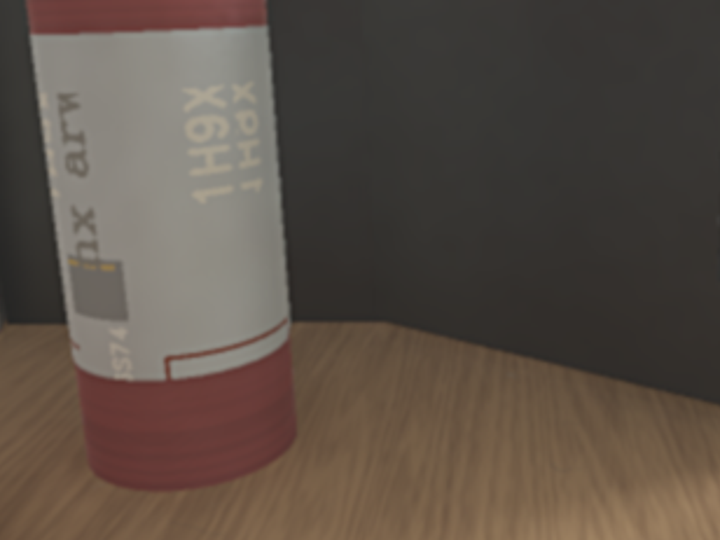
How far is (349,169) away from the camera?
0.452m

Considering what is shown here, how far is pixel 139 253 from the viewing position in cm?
29.6

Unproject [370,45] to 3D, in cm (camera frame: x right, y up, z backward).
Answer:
(0.5, 10.5, -42.7)

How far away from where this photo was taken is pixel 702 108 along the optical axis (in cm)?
32.3

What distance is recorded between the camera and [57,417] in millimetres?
384

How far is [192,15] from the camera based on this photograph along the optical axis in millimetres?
282

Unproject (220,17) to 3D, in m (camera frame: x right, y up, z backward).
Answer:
(-0.043, 0.078, -0.287)

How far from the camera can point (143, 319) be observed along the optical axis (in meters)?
0.302

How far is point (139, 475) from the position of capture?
1.047ft

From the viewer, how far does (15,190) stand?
0.482 metres

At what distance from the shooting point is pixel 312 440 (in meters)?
0.348
